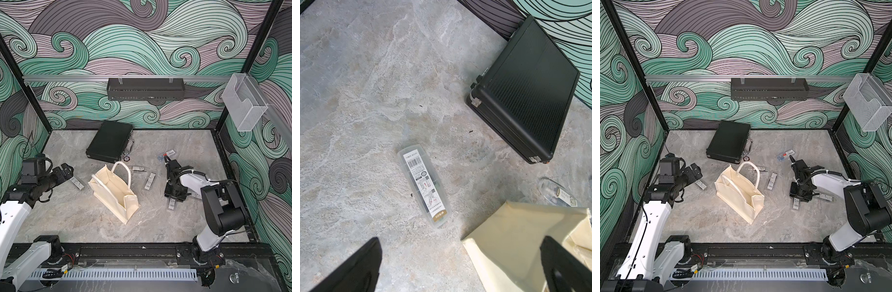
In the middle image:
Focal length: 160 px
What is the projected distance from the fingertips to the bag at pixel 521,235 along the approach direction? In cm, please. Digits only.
9.3
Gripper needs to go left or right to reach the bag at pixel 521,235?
right
